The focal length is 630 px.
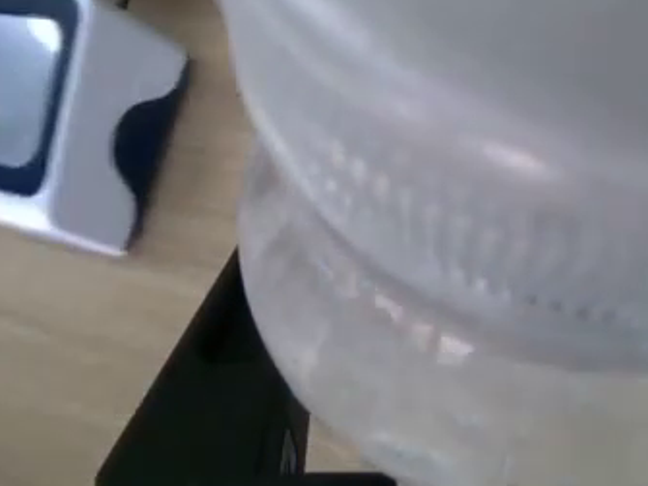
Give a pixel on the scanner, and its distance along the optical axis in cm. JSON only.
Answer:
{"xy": [6, 109], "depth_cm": 30.5}

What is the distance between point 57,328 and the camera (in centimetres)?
35.5

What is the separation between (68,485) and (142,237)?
123 millimetres

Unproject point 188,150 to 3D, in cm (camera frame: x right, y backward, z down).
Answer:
(-6.9, -34.0, -4.9)

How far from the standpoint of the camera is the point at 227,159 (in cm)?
32.9

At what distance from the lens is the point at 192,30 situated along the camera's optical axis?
0.36m

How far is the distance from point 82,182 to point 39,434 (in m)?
0.14

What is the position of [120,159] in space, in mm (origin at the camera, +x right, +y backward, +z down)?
(-94, -313, -40)

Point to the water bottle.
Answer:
[579, 188]

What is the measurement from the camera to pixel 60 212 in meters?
0.29

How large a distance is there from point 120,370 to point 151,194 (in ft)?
0.29

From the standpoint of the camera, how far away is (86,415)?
0.34 m

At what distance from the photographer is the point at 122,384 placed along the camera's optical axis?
0.33m

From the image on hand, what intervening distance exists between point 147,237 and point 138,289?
27 mm

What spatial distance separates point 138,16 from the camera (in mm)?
375

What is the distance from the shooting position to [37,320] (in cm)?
36.2
